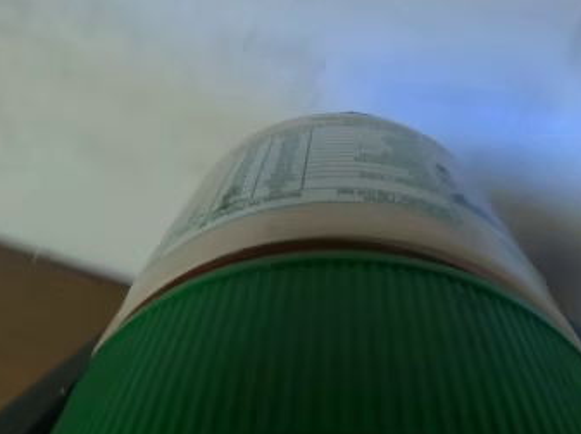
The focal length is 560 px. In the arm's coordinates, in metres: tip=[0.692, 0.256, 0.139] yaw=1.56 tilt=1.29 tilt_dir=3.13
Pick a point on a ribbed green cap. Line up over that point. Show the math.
Ribbed green cap: at (335, 359)
Spot straight below the gripper: (319, 371)
Offset right in the image ≈ 0.001 m
Offset up in the image ≈ -0.019 m (as if seen from straight overhead; perspective puts the point's pixel above the landing spot)
Image right, in the arm's axes = (cos(yaw), sin(yaw)) = (cos(1.56), sin(1.56)) = (0.011, 1.000)
Image up, in the arm's axes = (-sin(yaw), cos(yaw)) = (-1.000, 0.011)
Move = offset right * image right + offset up * image up = 0.001 * (0.011, 1.000) + (-0.019) * (-1.000, 0.011) = (0.019, 0.001) m
New position = tip + move = (0.692, 0.256) + (0.019, 0.001) = (0.711, 0.257) m
Distance to move = sqrt(0.019^2 + 0.001^2) = 0.019 m
Lined up before the move (within 0.02 m)? 0.019 < 0.02, so yes
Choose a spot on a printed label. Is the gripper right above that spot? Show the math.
Printed label: at (326, 178)
Spot straight below the gripper: (319, 371)
Offset right in the image ≈ 0.000 m
Offset up in the image ≈ 0.015 m
Image right, in the arm's axes = (cos(yaw), sin(yaw)) = (cos(1.56), sin(1.56)) = (0.011, 1.000)
Image up, in the arm's axes = (-sin(yaw), cos(yaw)) = (-1.000, 0.011)
Move = offset right * image right + offset up * image up = 0.000 * (0.011, 1.000) + 0.015 * (-1.000, 0.011) = (-0.015, 0.000) m
New position = tip + move = (0.692, 0.256) + (-0.015, 0.000) = (0.677, 0.256) m
Distance to move = sqrt((-0.015)^2 + 0.000^2) = 0.015 m
Lined up (within 0.02 m)? 0.015 < 0.02, so yes
